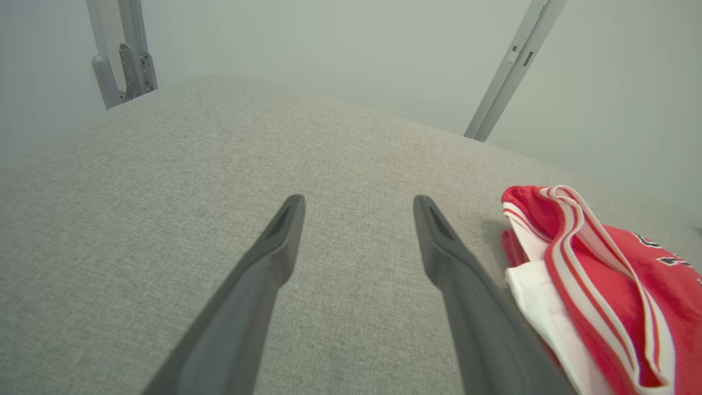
Question: Let me know the depth of the red shirt at (x=606, y=275).
Answer: 19.6 centimetres

Question: Checking: how far is the red shirt at (x=606, y=275) from point (x=271, y=50)?
Answer: 80.7 centimetres

Question: What's the distance to point (x=405, y=283) from the camera position?
Answer: 20.3 centimetres

Question: At what distance from the camera does point (x=548, y=213) appear?
Answer: 22.7 centimetres

